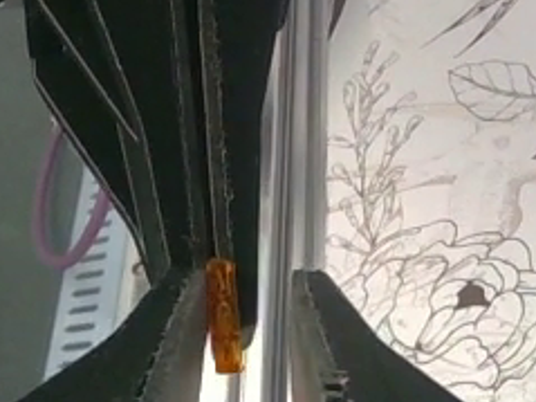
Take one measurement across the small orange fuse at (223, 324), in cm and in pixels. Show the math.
Real span: about 2.0 cm
Edges: (217, 258), (229, 374)
Apparent span = sqrt((229 - 217)^2 + (374 - 258)^2) = 117 px
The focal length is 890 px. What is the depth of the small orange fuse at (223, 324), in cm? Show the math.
Distance = focal length * real span / apparent span = 890 * 2.0 / 117 = 15.2 cm
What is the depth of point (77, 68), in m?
0.194
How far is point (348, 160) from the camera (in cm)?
48.4
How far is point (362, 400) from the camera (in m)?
0.087
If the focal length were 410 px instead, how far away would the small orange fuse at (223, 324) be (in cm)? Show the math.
Distance = focal length * real span / apparent span = 410 * 2.0 / 117 = 7.0 cm
